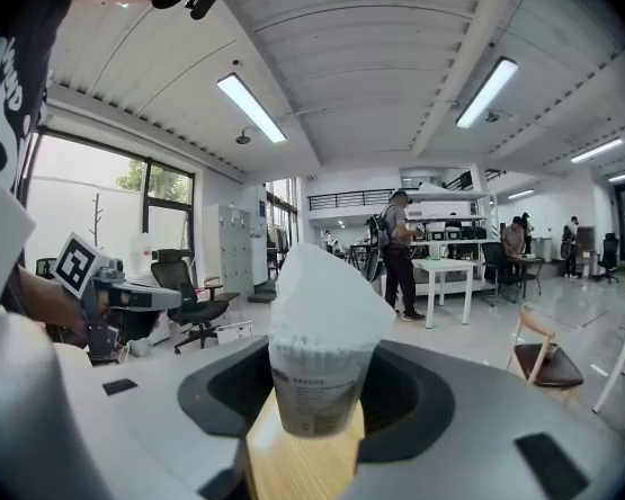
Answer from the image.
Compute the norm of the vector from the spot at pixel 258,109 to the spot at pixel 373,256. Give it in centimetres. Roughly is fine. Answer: Somewhere around 213 centimetres.
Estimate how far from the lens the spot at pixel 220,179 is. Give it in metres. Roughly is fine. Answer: Close to 3.20 metres.
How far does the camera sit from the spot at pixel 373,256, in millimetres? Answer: 2042 millimetres.
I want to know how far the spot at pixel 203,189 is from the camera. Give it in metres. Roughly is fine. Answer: Depth: 2.79 metres.
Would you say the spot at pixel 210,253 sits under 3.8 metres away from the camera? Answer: yep
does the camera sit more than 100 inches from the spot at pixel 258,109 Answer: nope
